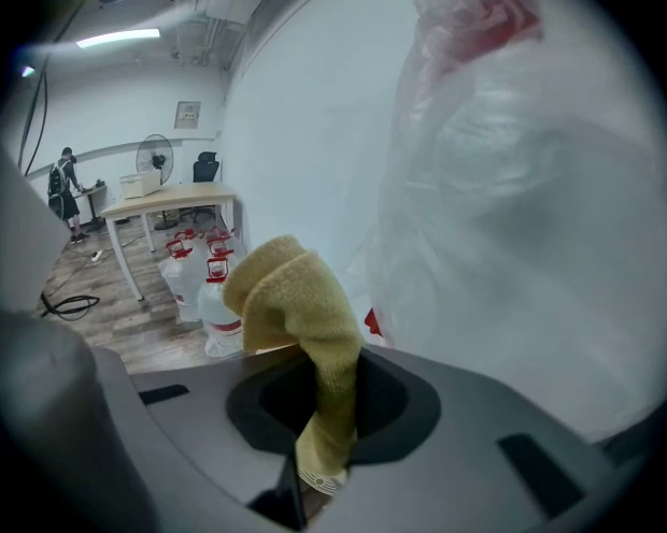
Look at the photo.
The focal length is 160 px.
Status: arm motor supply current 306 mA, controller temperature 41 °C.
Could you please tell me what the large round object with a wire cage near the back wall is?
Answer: It is a standing fan.
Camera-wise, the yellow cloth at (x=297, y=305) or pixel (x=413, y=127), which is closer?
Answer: Pretty sure it's the yellow cloth at (x=297, y=305).
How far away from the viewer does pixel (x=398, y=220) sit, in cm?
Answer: It's about 29.1 centimetres away.
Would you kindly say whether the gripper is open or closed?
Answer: The gripper is closed around a soft yellow item.
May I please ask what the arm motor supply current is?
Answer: 306 mA
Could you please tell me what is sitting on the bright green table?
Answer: The table is actually pale beige; a whitish box is on it.
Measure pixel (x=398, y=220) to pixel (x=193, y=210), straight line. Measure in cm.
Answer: approx 349.2 centimetres
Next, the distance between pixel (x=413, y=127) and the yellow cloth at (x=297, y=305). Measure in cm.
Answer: About 35.4 centimetres.
